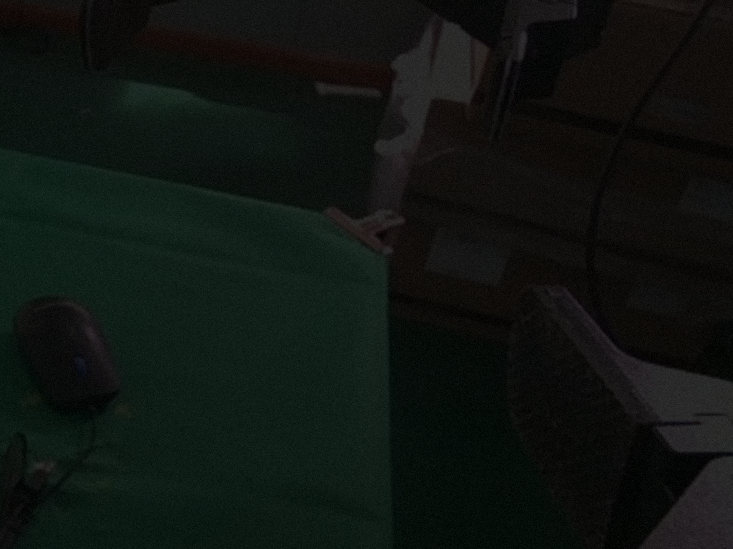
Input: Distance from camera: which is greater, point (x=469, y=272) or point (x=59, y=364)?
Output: Point (x=469, y=272) is further away.
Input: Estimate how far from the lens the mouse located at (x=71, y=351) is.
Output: Somewhere near 668 millimeters.
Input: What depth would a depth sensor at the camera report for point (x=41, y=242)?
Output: Approximately 812 millimeters.
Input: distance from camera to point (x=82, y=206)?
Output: About 878 millimeters from the camera.
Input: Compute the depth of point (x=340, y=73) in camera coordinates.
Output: 3362 millimeters, roughly.
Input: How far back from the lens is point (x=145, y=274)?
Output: That's 810 millimeters.
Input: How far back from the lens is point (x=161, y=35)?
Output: Around 3280 millimeters.
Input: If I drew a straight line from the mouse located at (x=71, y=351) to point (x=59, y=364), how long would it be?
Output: Roughly 13 millimeters in a straight line.
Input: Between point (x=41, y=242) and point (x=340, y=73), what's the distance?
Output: My estimate is 2637 millimeters.
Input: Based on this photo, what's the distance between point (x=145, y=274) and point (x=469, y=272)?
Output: Close to 1341 millimeters.
